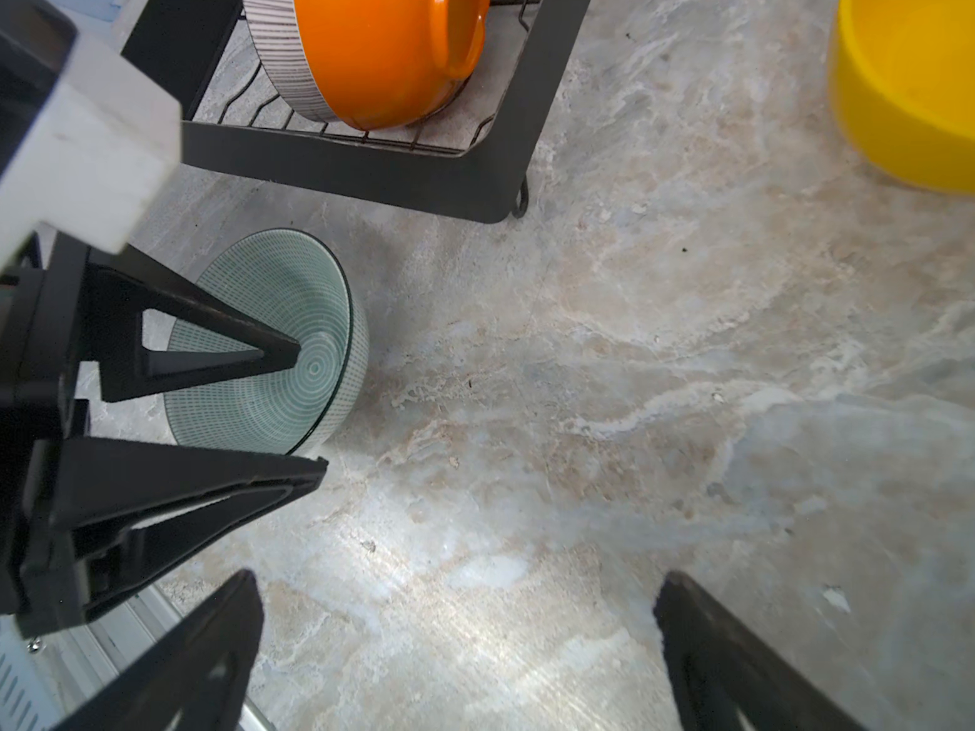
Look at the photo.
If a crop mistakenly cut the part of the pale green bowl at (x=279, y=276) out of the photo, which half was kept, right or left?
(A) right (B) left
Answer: A
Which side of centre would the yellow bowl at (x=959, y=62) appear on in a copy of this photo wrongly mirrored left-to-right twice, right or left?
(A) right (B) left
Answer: A
